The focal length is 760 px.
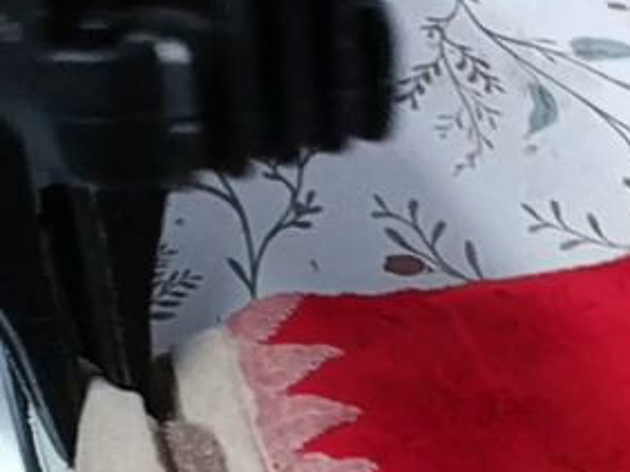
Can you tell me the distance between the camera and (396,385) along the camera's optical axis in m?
0.153

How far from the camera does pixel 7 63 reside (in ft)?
0.205

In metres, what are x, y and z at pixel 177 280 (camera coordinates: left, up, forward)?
(0.036, -0.012, 0.198)

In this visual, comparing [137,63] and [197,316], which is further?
[197,316]

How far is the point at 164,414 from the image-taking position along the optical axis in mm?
154

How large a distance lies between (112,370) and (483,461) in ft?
0.248

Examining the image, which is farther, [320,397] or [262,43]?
[320,397]

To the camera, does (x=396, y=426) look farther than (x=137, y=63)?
Yes

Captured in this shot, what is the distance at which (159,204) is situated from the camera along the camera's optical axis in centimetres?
14.0

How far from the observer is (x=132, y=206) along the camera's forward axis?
0.445 feet

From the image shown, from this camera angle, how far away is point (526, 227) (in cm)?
20.0

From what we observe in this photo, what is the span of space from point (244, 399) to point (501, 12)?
181 mm

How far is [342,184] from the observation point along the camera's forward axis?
0.216 metres

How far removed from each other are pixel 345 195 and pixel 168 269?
0.053 metres

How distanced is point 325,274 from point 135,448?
75mm

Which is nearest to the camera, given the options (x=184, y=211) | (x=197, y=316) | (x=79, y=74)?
(x=79, y=74)

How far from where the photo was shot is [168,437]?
145mm

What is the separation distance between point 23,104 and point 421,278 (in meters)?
0.143

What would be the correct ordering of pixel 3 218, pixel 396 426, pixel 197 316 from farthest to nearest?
pixel 197 316
pixel 396 426
pixel 3 218

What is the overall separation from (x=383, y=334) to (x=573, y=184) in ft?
0.272

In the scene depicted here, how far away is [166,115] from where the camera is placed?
0.054 meters

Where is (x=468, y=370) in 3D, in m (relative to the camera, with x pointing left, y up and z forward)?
(-0.032, -0.028, 0.156)

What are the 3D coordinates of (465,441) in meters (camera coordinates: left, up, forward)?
(-0.030, -0.040, 0.145)
